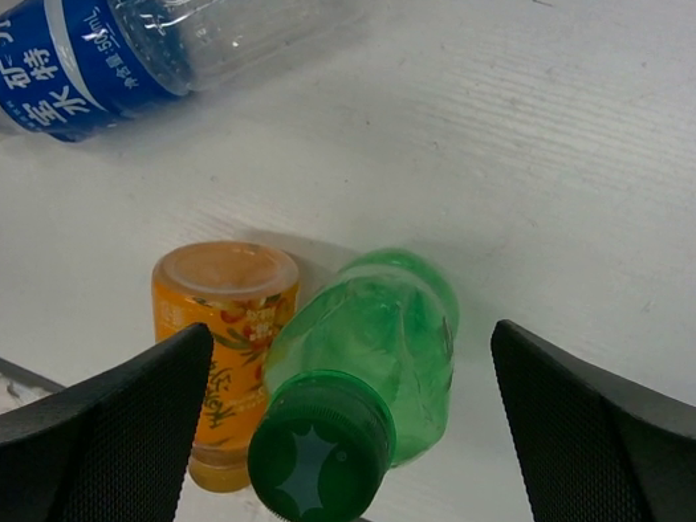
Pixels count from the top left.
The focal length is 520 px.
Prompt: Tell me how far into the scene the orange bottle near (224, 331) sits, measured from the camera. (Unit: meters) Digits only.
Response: 0.206

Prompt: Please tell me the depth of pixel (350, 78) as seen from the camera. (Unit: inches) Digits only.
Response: 9.9

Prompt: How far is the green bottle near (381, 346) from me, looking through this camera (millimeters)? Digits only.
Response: 140

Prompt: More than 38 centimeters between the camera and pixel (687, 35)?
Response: No.

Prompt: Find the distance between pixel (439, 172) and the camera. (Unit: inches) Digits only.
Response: 9.8

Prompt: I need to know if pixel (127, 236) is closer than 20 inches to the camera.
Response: Yes.

